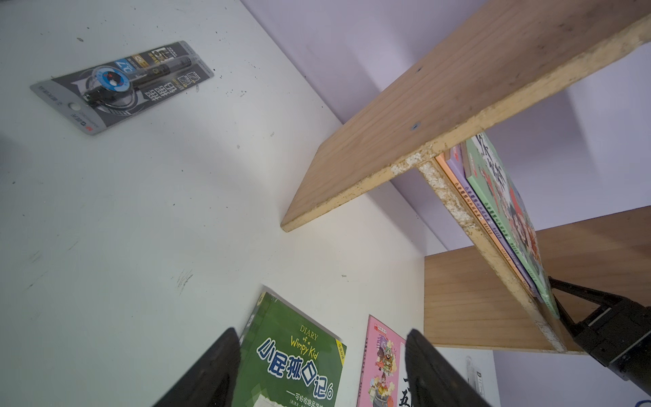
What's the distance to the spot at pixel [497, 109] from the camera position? Approximately 147 mm.
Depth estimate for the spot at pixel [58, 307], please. I'd say 172 mm.
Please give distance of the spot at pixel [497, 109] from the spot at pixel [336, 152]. About 216 mm.
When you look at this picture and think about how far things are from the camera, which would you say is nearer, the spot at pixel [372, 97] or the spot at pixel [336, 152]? Going with the spot at pixel [336, 152].
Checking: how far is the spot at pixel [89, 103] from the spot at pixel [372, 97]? I'd say 458 mm.
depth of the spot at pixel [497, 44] The camera is 187 mm from the spot at pixel [497, 44].
